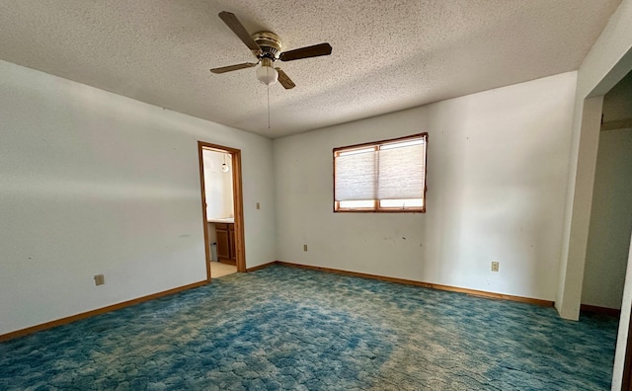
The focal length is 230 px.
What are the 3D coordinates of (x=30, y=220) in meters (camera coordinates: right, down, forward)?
(-2.66, 0.23, 2.10)

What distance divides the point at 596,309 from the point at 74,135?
563 cm

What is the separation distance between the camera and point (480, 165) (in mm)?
2693

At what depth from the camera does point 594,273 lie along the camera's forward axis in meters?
2.30

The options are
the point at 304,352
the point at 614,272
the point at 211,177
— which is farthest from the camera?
the point at 211,177

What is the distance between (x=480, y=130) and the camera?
269cm

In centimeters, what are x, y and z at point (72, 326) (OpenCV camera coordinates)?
(-238, 128, 221)

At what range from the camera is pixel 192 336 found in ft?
6.63

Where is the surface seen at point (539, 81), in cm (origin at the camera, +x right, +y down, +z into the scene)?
(235, -120, 237)

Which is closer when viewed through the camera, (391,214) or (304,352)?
(304,352)

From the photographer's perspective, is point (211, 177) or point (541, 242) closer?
point (541, 242)

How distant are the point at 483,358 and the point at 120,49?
3665mm

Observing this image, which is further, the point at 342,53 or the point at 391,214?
the point at 391,214

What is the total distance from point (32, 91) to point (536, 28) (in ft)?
14.1

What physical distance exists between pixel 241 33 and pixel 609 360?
3.34 meters

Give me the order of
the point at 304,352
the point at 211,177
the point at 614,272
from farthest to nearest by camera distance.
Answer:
the point at 211,177 > the point at 614,272 > the point at 304,352

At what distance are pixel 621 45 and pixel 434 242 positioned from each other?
224 cm

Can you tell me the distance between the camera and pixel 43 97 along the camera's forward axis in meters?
2.16

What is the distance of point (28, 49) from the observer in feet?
5.91

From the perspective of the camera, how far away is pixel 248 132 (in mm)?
4066

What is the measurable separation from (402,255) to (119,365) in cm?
314

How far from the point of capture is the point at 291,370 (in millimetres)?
1580

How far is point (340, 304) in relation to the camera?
2.61m
